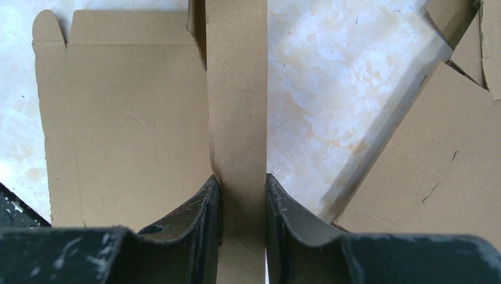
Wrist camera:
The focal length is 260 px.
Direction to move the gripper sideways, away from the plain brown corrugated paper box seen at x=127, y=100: right.
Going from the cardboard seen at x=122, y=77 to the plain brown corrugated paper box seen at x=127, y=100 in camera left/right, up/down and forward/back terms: 0.4 centimetres to the right, 2.2 centimetres down and 0.3 centimetres forward.
